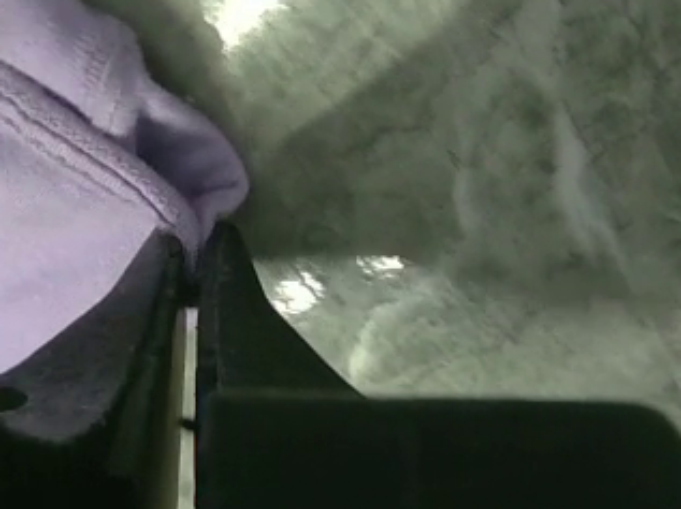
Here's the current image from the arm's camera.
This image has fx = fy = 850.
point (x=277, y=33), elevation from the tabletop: 0.0 cm
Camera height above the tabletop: 10.2 cm
